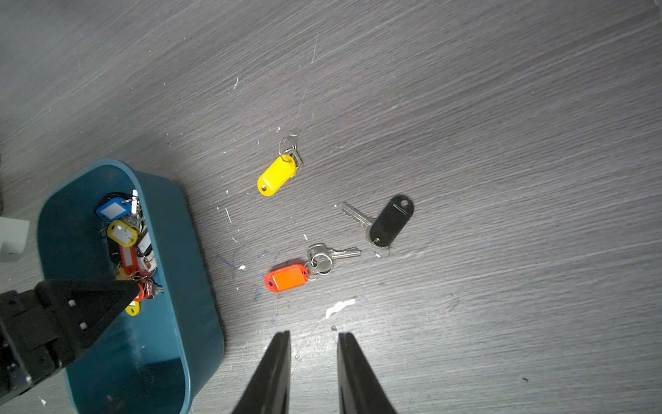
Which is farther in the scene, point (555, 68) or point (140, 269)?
point (140, 269)

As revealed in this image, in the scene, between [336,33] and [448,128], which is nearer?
[448,128]

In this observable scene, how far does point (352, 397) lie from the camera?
71 mm

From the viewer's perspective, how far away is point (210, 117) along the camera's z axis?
0.888 ft

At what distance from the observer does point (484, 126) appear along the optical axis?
0.659 feet

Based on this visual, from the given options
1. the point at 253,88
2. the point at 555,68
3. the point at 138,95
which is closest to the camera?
the point at 555,68

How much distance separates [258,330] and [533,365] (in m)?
0.251

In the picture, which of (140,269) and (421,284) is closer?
(421,284)

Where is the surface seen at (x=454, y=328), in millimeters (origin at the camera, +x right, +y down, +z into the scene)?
(107, 99, 208)

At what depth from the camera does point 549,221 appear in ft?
0.624

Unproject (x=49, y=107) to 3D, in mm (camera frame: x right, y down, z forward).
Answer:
(-447, -147, 354)

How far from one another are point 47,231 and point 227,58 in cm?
26.4

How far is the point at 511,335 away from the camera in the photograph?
197 millimetres

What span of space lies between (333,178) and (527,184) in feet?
0.524

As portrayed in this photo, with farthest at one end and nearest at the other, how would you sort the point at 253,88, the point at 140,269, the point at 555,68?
the point at 140,269
the point at 253,88
the point at 555,68

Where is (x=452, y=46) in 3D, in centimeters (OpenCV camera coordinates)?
(10.4, -12.8, 20.7)

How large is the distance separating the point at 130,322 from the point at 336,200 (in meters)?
0.303

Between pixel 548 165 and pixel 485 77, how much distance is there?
8.2 cm

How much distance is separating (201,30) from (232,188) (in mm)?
181

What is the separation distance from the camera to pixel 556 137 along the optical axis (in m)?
0.189

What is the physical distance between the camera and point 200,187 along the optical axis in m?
0.275

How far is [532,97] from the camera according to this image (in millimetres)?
193

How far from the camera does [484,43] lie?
201 millimetres
